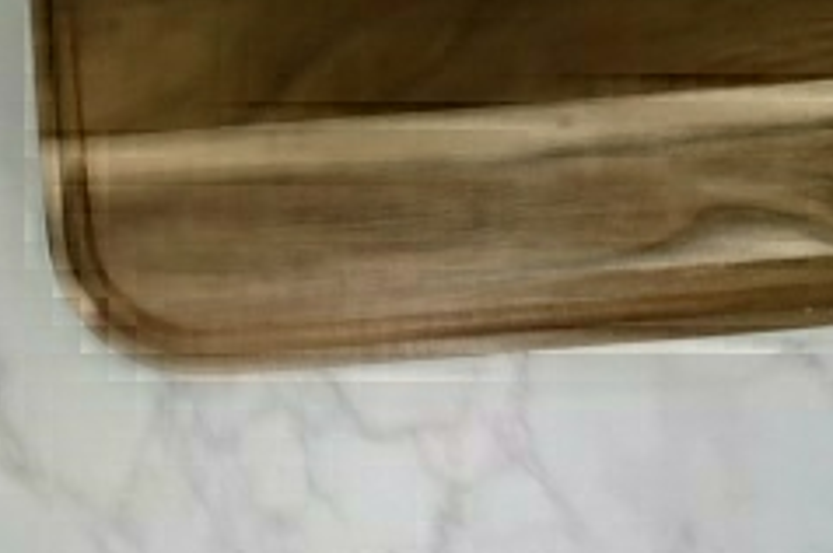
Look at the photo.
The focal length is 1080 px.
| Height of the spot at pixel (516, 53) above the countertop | 0.8 inches |
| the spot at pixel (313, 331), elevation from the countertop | 0.6 inches |
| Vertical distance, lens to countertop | 16.2 inches |
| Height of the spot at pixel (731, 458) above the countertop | 0.0 inches |
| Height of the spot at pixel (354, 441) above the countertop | 0.0 inches |
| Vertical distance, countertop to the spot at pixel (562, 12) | 0.8 inches |
